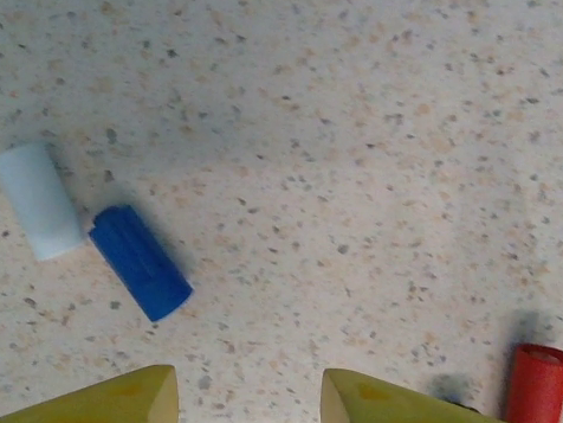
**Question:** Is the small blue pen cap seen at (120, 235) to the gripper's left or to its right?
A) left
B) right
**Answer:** A

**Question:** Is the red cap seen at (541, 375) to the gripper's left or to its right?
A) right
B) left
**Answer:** A

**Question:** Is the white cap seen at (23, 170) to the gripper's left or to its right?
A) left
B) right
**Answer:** A

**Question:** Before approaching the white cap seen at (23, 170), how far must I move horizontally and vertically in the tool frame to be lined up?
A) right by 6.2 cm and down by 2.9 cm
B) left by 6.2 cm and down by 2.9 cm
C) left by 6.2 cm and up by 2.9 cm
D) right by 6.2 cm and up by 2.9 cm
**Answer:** C

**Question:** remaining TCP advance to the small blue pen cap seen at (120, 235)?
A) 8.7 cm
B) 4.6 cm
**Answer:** B

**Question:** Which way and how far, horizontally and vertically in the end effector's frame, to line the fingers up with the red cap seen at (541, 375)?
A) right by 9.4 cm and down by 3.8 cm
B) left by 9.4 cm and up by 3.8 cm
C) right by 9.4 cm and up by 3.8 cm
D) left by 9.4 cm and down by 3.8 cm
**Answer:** A

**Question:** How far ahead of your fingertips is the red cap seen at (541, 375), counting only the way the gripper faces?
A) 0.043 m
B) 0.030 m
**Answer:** A

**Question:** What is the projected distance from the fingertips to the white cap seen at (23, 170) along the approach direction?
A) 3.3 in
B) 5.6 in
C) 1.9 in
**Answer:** C

